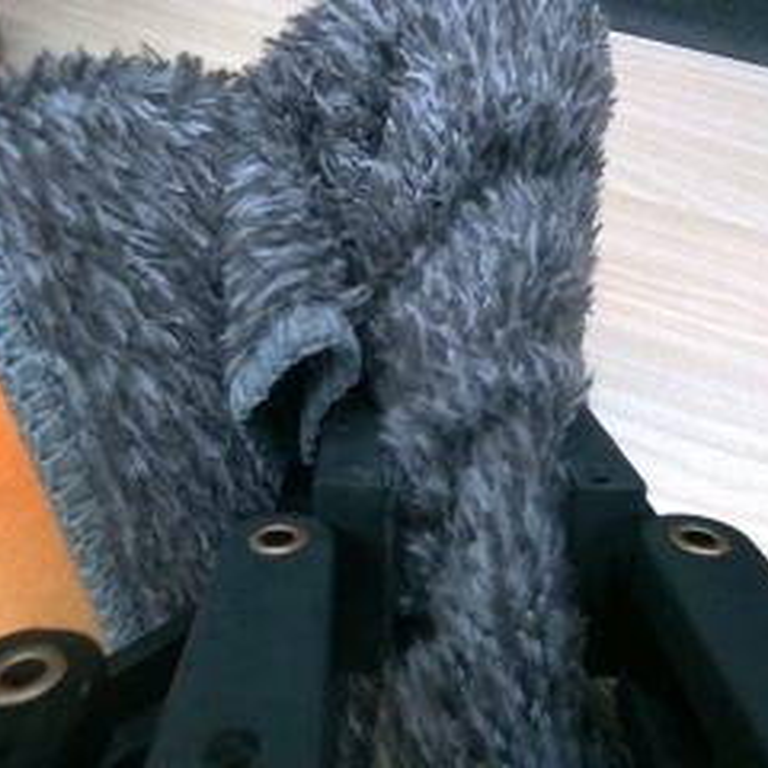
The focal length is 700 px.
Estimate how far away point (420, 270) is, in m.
0.086
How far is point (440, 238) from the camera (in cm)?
8.7
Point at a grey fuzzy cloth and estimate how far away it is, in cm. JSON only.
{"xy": [257, 235], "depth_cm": 9.0}
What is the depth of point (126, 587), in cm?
9.4
